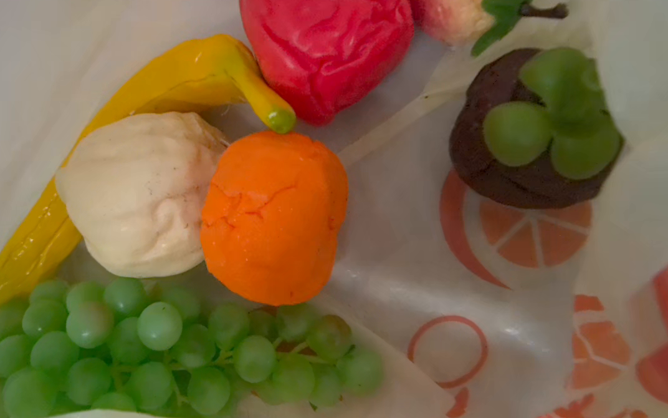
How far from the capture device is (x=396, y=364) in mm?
198

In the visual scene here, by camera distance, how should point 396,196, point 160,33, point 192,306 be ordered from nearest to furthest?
point 192,306
point 396,196
point 160,33

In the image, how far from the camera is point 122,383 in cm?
18.0

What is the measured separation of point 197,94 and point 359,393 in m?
0.152

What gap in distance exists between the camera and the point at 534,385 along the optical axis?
18.9 cm

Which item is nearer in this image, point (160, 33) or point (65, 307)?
point (65, 307)

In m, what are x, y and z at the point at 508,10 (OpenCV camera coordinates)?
(0.070, -0.075, 0.181)

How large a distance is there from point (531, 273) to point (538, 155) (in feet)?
0.215

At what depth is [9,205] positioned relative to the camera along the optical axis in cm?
24.7

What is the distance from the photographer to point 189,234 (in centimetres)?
17.9

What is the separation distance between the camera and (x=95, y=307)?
0.582 feet

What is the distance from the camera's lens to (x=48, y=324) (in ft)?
0.607

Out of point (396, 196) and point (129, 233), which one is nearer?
point (129, 233)

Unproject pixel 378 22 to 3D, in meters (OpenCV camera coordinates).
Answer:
(0.017, -0.069, 0.170)

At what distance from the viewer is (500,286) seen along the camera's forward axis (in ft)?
0.647

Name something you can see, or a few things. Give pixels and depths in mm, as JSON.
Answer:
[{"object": "banana", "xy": [179, 79], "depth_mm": 196}]

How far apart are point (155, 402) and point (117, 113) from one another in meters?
0.133

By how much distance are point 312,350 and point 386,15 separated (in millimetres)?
138
